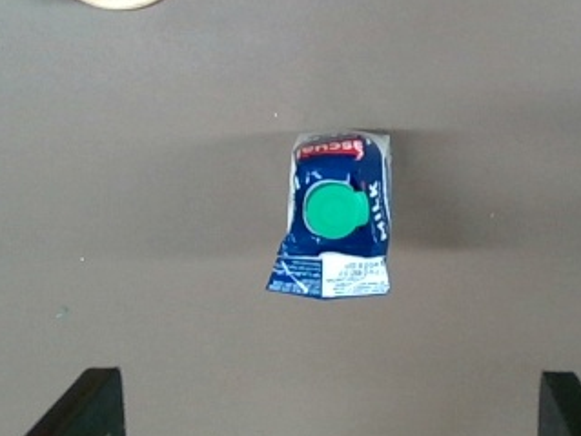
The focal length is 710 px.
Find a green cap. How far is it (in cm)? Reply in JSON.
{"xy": [336, 207], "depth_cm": 39.3}
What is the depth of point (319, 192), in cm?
39.3
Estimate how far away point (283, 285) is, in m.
0.396
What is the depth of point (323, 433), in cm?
62.4
